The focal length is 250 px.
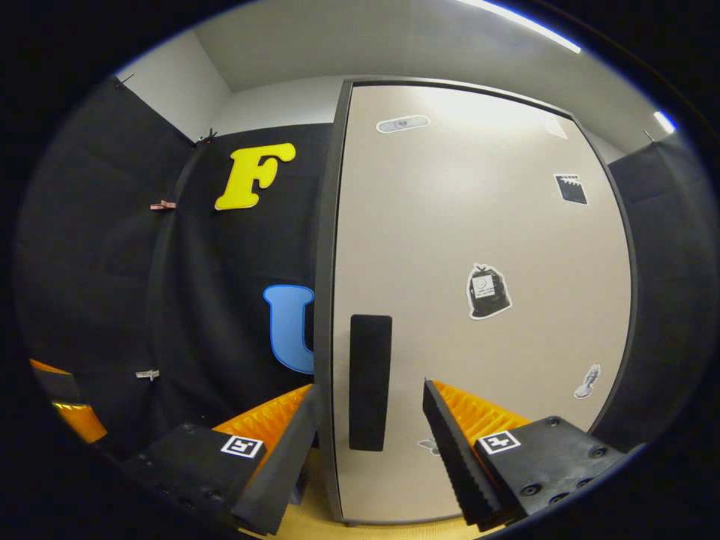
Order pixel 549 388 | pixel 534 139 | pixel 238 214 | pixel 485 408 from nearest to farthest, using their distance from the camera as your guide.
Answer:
pixel 485 408, pixel 549 388, pixel 534 139, pixel 238 214

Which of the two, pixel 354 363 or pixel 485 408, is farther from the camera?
pixel 354 363

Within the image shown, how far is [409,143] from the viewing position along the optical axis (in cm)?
22.0

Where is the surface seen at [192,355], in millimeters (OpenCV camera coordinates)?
(-551, 312, 593)

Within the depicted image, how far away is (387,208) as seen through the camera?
0.702 ft

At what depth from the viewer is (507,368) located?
174 mm

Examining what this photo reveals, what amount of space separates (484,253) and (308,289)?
1.715ft

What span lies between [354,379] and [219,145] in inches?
43.13

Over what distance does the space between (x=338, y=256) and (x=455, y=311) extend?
0.386ft

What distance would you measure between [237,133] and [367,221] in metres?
1.012

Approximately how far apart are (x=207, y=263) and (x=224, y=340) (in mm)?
275

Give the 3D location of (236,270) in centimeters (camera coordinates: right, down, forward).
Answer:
(-37.1, -0.1, 65.3)

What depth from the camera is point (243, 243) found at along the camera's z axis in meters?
0.670

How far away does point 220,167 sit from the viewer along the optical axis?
73.1 cm

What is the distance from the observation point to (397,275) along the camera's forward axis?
8.03 inches

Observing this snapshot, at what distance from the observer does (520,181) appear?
0.193 m

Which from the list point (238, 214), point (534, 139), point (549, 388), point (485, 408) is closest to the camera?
point (485, 408)

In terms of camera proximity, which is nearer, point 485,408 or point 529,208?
point 485,408

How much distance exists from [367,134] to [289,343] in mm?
592

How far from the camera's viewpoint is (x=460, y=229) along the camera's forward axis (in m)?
0.199

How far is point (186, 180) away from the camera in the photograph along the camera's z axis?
70.0cm

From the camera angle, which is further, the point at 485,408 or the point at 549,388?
the point at 549,388

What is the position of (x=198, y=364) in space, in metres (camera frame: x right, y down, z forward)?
(-0.529, 0.341, 0.591)
